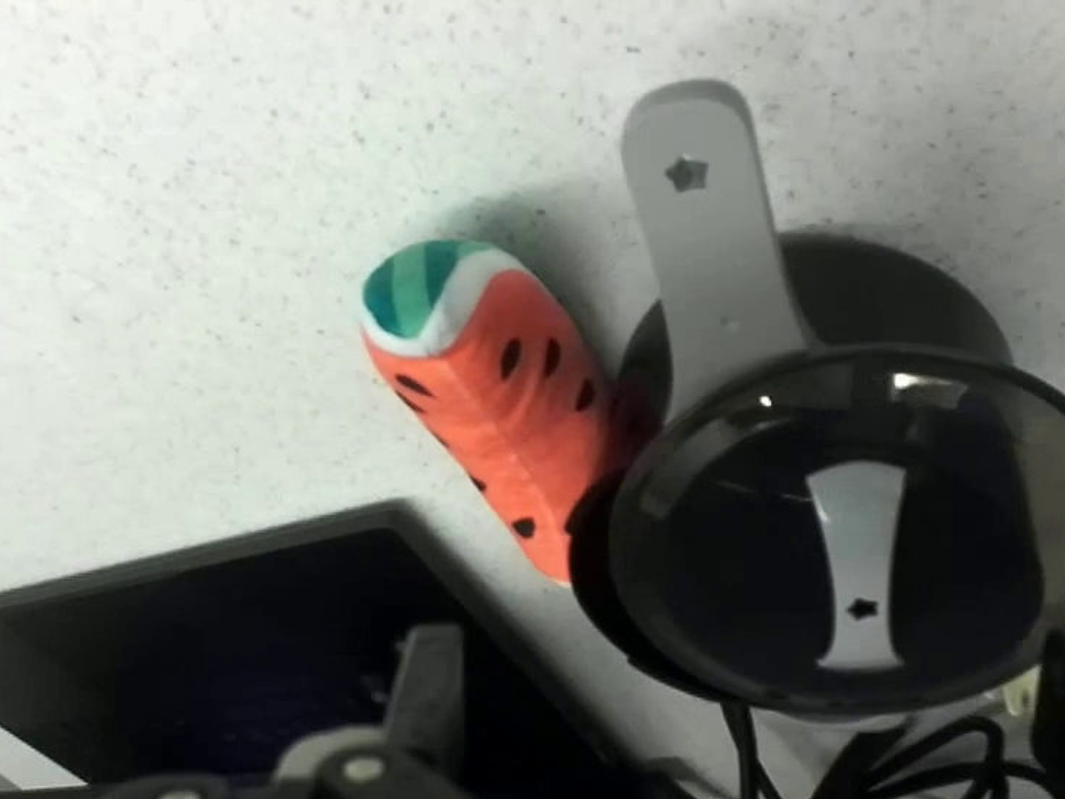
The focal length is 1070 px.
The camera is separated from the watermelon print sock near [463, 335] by 24.7 centimeters.
